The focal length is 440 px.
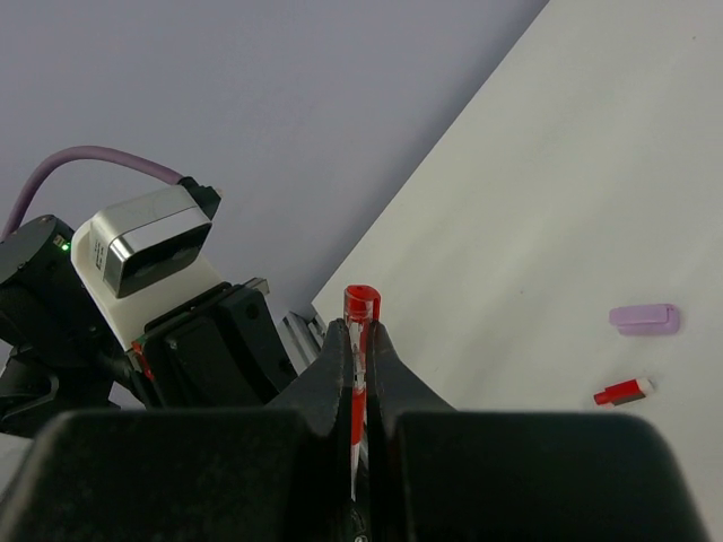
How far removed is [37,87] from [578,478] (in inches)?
25.38

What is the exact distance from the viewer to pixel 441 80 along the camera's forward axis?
2.225ft

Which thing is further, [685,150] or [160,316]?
[685,150]

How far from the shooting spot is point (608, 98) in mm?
489

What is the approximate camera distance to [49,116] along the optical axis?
0.510 meters

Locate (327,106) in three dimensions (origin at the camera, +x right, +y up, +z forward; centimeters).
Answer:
(-5.6, 24.1, 62.8)

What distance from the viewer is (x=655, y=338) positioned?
0.342m

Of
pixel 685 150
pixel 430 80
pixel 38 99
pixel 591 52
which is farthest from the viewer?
pixel 430 80

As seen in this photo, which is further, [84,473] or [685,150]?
[685,150]

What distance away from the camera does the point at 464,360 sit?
0.458 meters

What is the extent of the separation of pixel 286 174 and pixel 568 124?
0.379 m

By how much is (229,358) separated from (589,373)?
0.971ft

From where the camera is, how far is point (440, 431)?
0.107ft

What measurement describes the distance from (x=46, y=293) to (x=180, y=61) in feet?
1.364

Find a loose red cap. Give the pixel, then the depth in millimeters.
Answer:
(624, 392), 329 millimeters

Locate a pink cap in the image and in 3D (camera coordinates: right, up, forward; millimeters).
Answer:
[645, 320], at (217, -34, 340)

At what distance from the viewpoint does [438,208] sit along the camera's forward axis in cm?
60.7

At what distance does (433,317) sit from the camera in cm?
51.8

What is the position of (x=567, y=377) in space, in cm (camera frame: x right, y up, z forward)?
(17.2, -8.7, 37.5)
